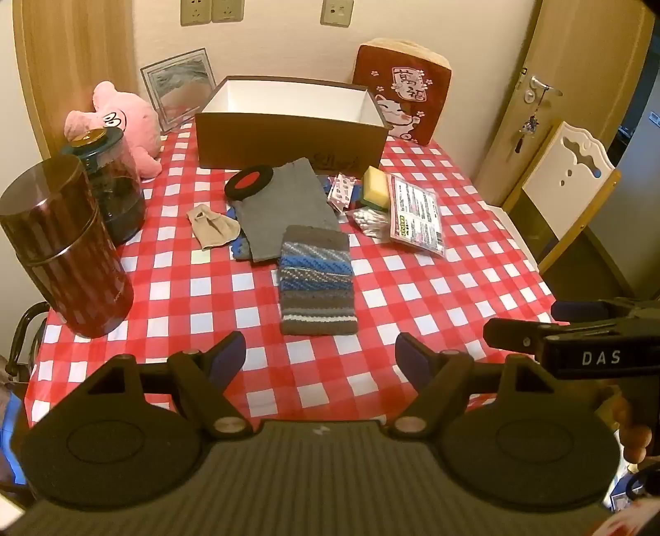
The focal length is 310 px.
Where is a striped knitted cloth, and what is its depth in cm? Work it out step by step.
Location: (316, 284)
Opposite edges: (277, 283), (353, 278)
Span in pixels = √((353 - 277)² + (283 - 278)²) = 76 px
Actual span ≈ 9.8 cm
Distance from the camera = focal length × actual span / span in pixels = 310 × 9.8 / 76 = 40.0 cm
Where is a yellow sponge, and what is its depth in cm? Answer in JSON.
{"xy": [378, 186], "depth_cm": 48.4}
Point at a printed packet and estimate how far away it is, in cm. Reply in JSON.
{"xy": [417, 215], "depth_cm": 48.1}
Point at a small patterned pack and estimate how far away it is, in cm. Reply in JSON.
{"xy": [342, 191], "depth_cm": 48.1}
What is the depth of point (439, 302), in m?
0.412
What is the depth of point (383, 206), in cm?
48.6
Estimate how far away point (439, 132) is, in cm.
105.0
